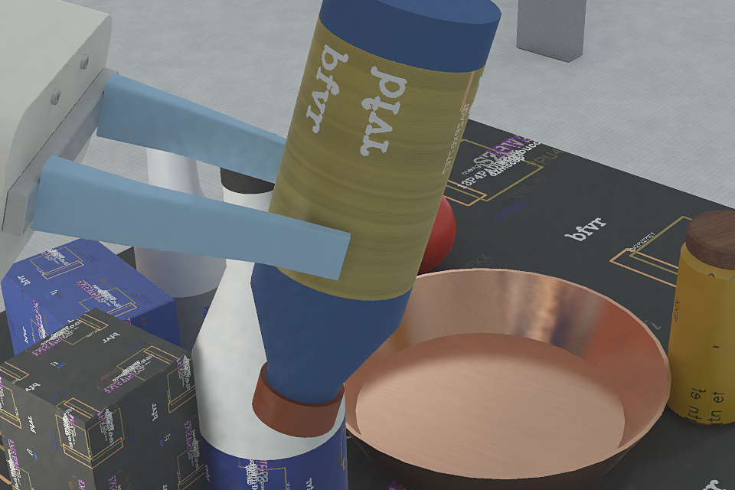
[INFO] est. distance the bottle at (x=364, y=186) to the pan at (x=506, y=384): 22 inches
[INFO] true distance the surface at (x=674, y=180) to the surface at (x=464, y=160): 53 inches
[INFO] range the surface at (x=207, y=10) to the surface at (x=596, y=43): 40 inches
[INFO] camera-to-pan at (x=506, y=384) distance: 35 inches
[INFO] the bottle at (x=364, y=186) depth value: 15 inches
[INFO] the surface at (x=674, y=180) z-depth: 97 inches
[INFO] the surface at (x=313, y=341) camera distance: 16 inches
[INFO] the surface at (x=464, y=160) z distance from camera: 48 inches
